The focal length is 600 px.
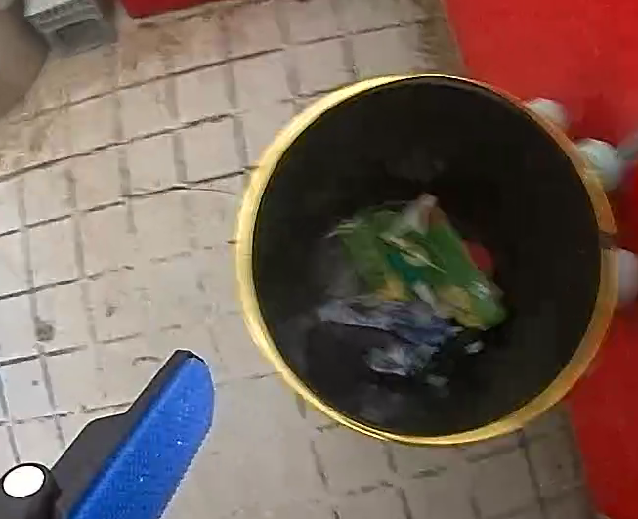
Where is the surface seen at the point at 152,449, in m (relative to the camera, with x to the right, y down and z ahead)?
(-0.028, 0.031, 0.095)

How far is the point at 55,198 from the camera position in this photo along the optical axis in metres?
0.897

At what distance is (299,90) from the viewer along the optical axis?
90.1 cm

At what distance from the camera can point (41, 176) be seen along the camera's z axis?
905 mm

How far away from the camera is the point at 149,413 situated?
9.5 cm

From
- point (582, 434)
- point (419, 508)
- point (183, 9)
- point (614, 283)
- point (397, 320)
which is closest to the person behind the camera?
point (614, 283)

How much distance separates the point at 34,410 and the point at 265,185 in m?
0.693

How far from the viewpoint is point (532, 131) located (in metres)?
0.366

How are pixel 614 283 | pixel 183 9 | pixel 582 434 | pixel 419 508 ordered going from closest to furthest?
pixel 614 283
pixel 582 434
pixel 419 508
pixel 183 9

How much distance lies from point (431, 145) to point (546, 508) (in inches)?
23.43

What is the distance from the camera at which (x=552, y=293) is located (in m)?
0.447

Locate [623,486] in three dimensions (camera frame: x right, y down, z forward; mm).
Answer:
(310, 254, 554)

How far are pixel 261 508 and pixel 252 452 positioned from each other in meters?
0.084

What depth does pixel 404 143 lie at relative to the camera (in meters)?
0.454

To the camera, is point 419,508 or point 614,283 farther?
point 419,508

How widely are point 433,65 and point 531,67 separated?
386 mm

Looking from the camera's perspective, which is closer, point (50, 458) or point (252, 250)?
point (252, 250)

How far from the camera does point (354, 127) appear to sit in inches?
16.39

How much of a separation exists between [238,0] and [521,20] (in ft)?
1.862

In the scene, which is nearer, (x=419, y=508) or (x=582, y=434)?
(x=582, y=434)

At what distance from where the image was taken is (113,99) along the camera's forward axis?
36.08 inches

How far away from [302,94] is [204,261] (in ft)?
0.955

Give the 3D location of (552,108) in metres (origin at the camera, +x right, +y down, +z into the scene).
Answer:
(0.191, -0.124, 0.460)
